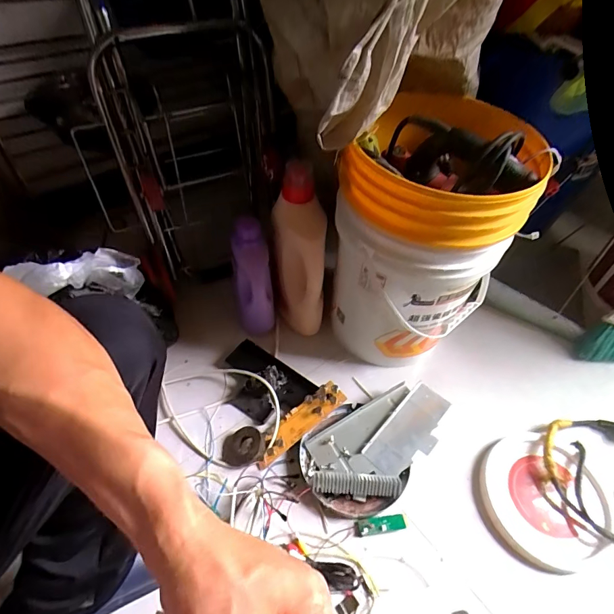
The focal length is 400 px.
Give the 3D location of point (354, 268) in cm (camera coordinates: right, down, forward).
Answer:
(8.6, -6.9, 71.6)

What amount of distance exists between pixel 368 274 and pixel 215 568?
527 millimetres

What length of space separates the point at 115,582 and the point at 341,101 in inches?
27.09

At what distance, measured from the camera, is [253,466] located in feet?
2.357

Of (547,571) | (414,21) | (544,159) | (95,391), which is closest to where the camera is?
(95,391)

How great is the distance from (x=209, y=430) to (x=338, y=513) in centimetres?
28.3

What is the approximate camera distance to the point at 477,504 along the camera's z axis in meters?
0.698

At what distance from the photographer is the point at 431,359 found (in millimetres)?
906

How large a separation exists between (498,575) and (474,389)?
1.212 feet

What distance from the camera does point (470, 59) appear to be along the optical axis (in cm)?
60.2

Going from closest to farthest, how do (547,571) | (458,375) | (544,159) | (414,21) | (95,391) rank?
(95,391)
(414,21)
(544,159)
(547,571)
(458,375)

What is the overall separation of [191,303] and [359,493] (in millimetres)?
596

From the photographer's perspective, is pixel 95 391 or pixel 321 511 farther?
pixel 321 511

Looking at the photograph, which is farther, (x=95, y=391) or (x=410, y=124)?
(x=410, y=124)

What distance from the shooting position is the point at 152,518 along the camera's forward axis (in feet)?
0.770

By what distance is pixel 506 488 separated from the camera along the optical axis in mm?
715

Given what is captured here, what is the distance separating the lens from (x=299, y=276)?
33.87 inches

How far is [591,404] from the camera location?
34.49 inches

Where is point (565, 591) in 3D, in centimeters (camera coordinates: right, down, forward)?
(41.7, 45.8, 63.9)

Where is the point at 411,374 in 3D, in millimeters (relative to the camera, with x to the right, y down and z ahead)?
(233, 150, 884)

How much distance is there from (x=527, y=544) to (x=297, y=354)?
1.789 feet

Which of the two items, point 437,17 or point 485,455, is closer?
point 437,17

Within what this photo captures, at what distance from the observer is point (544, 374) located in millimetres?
919
